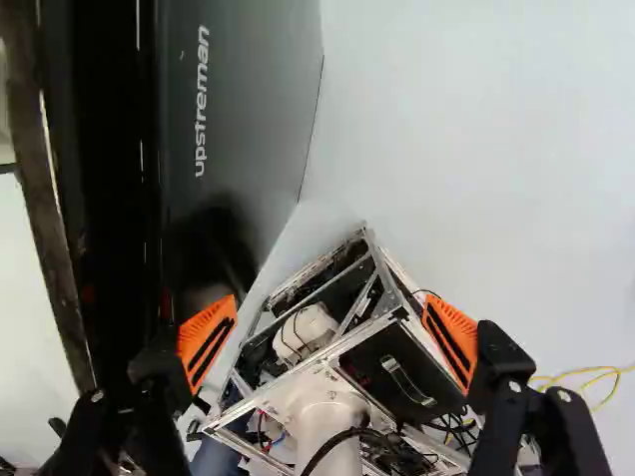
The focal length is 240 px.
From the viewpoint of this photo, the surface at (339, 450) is 38.3 centimetres away.
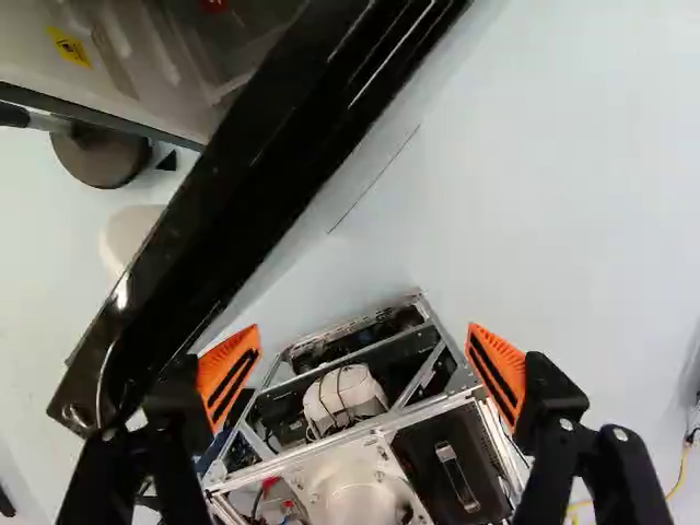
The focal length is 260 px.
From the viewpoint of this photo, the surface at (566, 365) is 101.2 centimetres away.
